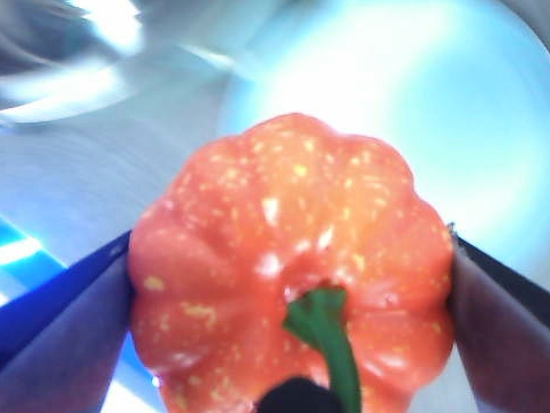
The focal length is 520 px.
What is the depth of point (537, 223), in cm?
31.3
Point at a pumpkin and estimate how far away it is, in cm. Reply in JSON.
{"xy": [293, 262], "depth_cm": 10.2}
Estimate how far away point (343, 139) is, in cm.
11.9
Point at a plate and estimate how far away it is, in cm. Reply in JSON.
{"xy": [432, 124], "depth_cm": 32.2}
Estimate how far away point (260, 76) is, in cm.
32.8
